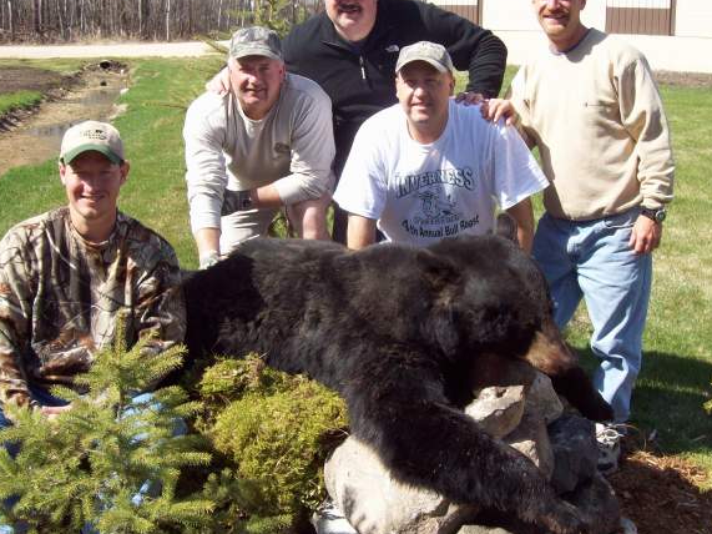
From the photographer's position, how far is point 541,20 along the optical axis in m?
4.78

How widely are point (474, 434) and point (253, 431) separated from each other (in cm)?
98

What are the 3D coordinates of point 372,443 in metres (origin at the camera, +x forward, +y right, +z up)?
(3.42, 0.06, -0.70)

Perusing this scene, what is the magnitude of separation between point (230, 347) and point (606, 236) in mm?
2311

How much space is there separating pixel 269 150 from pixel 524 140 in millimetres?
1559

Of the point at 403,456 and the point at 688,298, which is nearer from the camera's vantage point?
the point at 403,456

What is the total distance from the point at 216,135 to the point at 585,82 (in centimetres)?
215

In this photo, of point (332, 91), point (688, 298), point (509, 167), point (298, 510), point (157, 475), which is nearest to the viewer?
point (157, 475)

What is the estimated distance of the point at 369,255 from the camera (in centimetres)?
391

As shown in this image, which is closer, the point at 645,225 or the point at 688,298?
the point at 645,225

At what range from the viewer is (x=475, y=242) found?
3.78 metres

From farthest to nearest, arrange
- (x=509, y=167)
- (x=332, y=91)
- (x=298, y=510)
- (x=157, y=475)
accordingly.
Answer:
(x=332, y=91), (x=509, y=167), (x=298, y=510), (x=157, y=475)

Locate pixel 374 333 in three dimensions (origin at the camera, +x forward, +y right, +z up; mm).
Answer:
(3656, 79, -283)

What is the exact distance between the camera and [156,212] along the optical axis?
11204mm

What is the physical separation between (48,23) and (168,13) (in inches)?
232

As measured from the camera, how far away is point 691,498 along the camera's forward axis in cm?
472

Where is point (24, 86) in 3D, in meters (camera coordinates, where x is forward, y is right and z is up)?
(24.23, -9.55, 5.19)

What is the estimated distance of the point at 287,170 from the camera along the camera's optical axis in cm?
546

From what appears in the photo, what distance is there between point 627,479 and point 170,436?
2838mm

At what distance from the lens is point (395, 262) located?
379 centimetres

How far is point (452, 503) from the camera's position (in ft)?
11.1

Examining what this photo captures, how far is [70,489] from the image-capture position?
9.68 ft

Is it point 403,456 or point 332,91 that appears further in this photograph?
point 332,91
